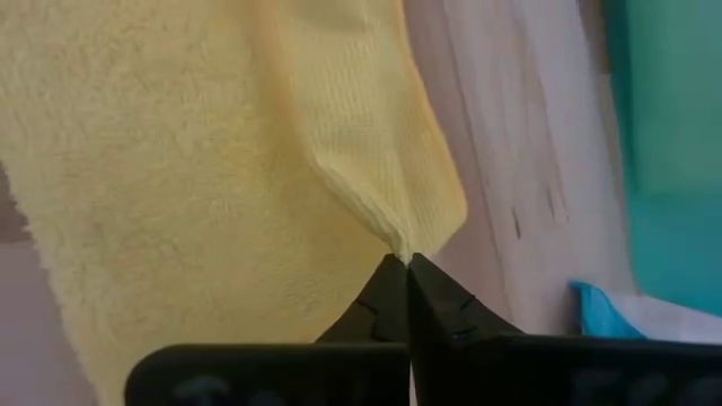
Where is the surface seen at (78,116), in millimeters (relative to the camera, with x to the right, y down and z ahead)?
(-88, -27, 112)

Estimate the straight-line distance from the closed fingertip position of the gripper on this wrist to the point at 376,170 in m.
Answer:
0.039

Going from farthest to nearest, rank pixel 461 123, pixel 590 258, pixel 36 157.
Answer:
pixel 590 258 > pixel 461 123 > pixel 36 157

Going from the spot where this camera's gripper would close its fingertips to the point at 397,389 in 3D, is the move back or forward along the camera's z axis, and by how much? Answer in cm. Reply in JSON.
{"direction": "back", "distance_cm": 7.3}

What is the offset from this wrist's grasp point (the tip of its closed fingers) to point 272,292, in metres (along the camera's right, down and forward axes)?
(-0.043, 0.013, 0.024)

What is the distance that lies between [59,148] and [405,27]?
0.137 m

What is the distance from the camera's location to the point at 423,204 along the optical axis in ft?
0.456

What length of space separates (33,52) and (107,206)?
0.165 feet

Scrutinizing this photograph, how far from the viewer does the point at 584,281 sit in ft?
0.650

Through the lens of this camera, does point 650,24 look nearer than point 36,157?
No

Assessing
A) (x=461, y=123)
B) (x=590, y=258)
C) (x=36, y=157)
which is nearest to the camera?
(x=36, y=157)

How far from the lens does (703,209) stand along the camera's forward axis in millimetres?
202

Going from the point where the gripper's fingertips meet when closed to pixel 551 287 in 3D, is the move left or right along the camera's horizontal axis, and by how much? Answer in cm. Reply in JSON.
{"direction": "right", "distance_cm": 8.7}

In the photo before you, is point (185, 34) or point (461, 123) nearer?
point (185, 34)

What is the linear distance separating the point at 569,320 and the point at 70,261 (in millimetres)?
218

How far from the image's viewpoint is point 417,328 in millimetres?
79

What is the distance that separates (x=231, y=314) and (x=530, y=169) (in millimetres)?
155

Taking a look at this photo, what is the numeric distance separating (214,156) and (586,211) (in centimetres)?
19.2

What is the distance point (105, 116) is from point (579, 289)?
22.4 cm

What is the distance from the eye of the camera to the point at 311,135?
0.132m

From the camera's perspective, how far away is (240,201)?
0.427 feet

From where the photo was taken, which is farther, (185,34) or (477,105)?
(477,105)

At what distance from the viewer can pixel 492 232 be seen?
0.572ft

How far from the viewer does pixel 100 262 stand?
0.113m

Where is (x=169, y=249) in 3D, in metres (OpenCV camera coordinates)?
(-0.064, 0.015, 0.120)

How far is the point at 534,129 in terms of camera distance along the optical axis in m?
0.190

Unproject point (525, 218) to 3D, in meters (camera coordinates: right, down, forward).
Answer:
(0.082, 0.007, 0.184)
